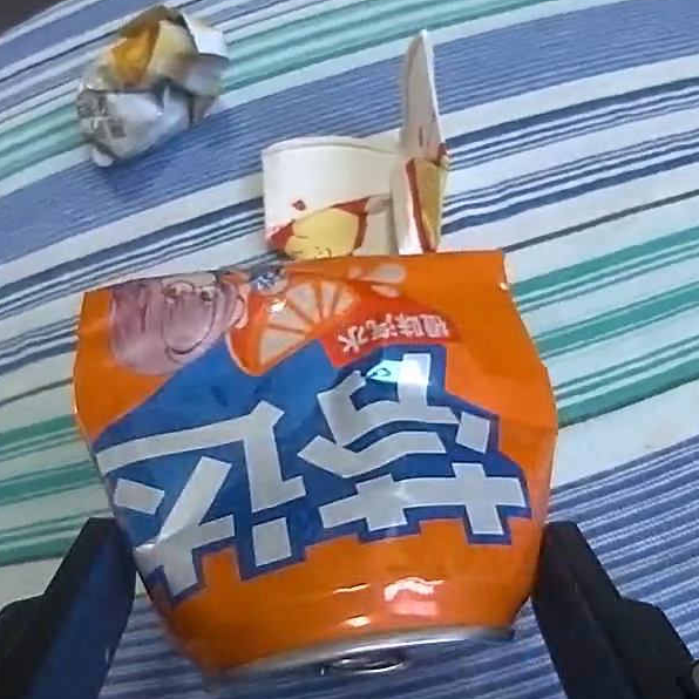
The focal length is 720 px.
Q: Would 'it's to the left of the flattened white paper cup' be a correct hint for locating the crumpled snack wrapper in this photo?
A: Yes.
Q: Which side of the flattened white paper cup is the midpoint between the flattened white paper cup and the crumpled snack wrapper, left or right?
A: Left.
